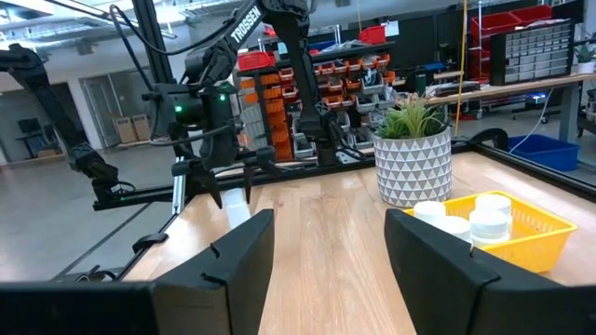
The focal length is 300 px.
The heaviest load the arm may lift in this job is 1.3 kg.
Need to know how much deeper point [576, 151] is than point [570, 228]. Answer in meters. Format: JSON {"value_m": 2.04}
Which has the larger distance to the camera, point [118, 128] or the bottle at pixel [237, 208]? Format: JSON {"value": "point [118, 128]"}
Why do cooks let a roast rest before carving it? Resting helps the meat hold on to its juices when it is cut.
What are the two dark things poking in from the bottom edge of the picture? They are the fingers of a gripper.
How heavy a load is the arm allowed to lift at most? The arm may lift at most 1.3 kg.
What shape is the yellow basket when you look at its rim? It is roughly rectangular.
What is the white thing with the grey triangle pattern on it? A plant pot
